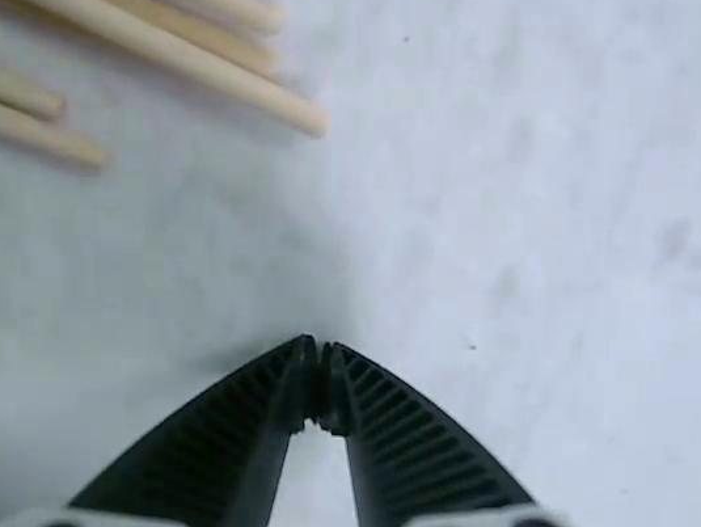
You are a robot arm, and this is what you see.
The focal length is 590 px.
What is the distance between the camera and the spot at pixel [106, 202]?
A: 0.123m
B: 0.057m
A
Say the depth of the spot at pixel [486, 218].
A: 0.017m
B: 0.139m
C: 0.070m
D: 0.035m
B
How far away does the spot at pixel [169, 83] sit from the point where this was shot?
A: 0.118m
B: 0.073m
A
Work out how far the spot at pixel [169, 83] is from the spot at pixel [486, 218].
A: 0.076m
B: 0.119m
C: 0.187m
A
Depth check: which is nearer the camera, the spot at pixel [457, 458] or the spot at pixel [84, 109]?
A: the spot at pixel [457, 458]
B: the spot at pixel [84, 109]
A
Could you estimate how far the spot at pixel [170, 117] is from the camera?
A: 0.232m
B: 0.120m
B
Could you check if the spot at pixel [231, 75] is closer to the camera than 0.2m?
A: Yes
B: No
A
